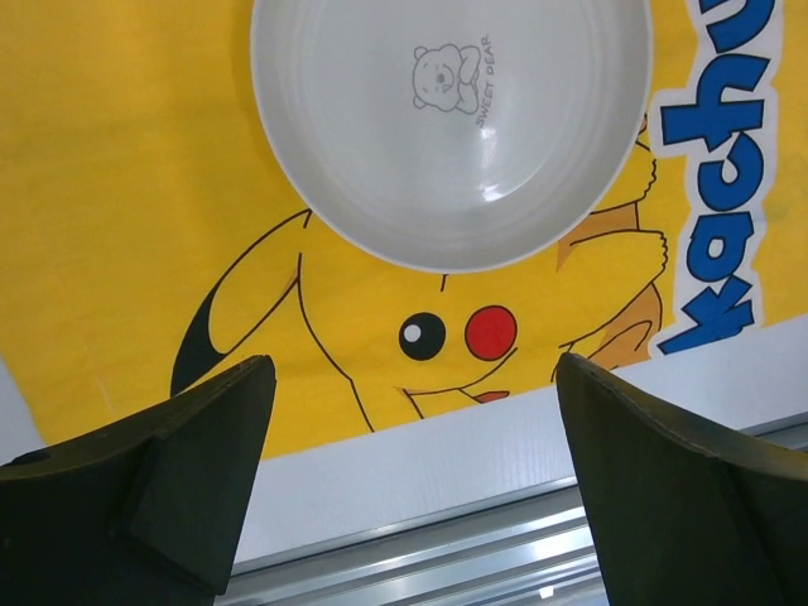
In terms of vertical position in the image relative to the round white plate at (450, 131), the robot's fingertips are further down.
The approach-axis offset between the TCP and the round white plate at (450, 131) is 16.1 cm.
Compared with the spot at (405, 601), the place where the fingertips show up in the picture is higher.
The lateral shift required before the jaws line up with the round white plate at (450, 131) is 1.9 cm to the right.
